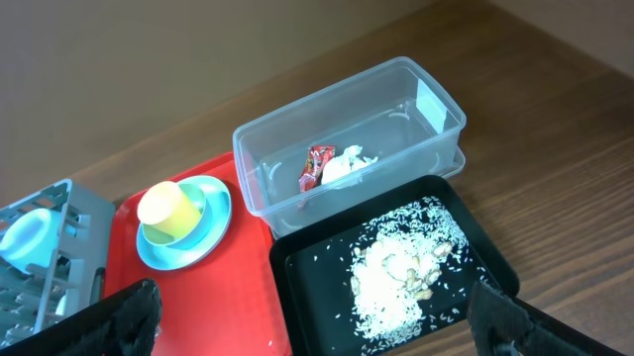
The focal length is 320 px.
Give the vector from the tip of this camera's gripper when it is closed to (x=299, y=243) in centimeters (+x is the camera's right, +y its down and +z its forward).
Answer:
(-2.1, 6.4, 37.8)

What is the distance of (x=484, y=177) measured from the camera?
1.517 feet

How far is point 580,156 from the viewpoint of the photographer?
1.443ft

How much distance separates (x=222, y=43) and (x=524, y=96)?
1.902 feet

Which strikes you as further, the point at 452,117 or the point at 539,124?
the point at 539,124

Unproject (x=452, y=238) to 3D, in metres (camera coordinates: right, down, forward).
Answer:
(0.183, 0.083, 0.424)

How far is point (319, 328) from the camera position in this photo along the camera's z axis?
0.407 meters

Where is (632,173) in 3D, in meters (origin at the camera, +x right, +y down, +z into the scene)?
(0.407, -0.004, 0.407)

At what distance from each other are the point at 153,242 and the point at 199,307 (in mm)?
128

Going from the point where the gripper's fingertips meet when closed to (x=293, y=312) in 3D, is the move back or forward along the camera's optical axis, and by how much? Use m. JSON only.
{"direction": "forward", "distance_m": 0.323}

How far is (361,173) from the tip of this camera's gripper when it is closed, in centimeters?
32.7

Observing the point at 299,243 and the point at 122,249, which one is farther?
the point at 122,249

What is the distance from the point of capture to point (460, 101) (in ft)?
1.829

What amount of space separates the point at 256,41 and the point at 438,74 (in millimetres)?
385

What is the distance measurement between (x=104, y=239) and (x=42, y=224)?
4.00 inches

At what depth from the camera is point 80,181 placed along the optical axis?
74.2 cm

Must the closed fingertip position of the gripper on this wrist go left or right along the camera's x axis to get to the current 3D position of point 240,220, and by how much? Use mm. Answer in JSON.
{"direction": "left", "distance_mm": 125}

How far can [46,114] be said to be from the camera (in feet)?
2.180

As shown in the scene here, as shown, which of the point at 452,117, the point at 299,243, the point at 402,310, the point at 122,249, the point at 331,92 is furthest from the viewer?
the point at 122,249

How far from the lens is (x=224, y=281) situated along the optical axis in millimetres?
486

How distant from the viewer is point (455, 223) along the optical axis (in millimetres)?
434

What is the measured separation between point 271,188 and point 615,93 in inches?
21.72

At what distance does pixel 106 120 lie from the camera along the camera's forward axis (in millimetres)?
713

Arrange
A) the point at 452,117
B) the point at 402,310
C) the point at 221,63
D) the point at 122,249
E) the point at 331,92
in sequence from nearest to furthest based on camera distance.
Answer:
the point at 402,310 → the point at 452,117 → the point at 331,92 → the point at 122,249 → the point at 221,63

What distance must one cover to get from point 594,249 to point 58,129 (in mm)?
960

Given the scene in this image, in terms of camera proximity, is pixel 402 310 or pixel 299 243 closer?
pixel 402 310

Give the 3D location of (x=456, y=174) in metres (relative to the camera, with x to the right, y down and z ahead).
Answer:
(0.212, -0.003, 0.478)
